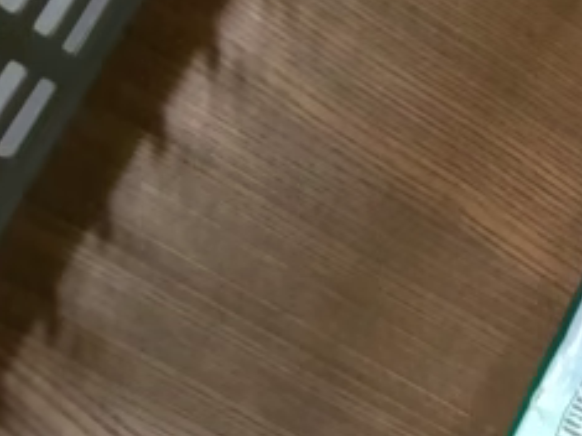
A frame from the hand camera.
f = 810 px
- So is pixel (357, 177) further from the camera than 20 centimetres, would you say? Answer in JSON.
- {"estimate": true}
- What is the distance between the camera and pixel (55, 224)? In cm, please. Answer in JSON.
- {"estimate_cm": 31.0}
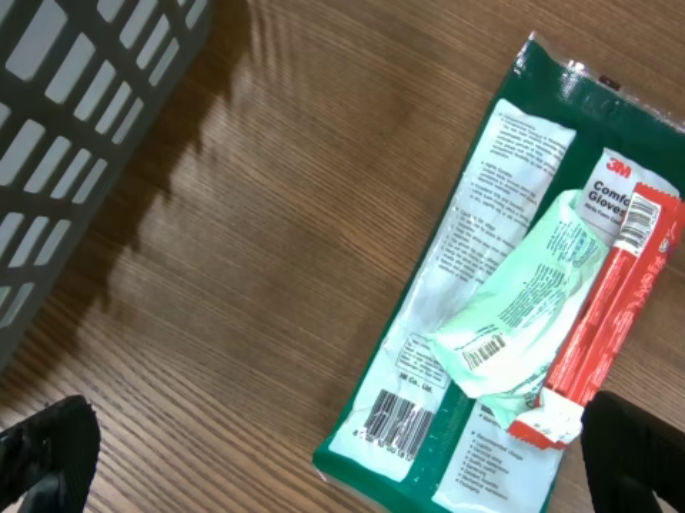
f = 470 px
- So is pixel (443, 423) further from the camera than 50 centimetres, would you say? Answer in JSON.
- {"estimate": false}
- What is the distance between the camera and pixel (555, 468)? In cm, please. Answer in JSON.
- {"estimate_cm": 27.3}
